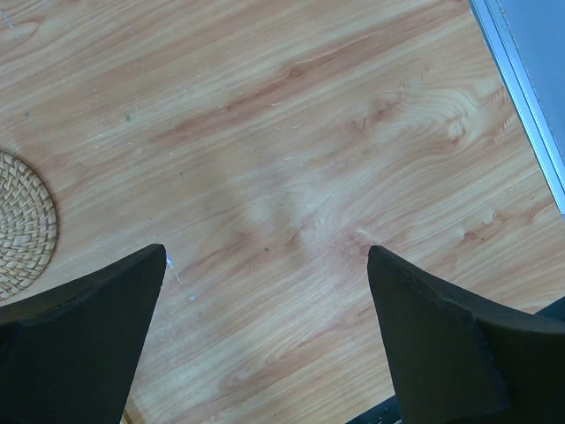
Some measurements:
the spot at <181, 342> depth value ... 24.9 cm
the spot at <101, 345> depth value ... 9.8 cm
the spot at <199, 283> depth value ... 24.9 cm
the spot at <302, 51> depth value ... 24.9 cm
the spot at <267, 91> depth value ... 24.8 cm
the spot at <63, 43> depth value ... 23.2 cm
